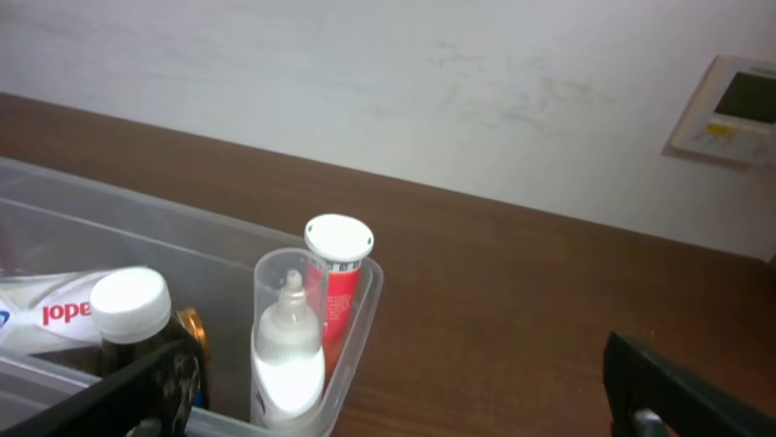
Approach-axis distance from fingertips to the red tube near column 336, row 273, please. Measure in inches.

about 3.5 in

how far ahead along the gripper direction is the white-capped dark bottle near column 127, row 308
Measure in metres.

about 0.064 m

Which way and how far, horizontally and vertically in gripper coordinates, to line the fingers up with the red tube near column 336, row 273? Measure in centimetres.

2.4 cm left, then 3.3 cm down

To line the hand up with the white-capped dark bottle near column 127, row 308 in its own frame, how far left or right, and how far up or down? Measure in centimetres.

11.1 cm left, then 3.5 cm down

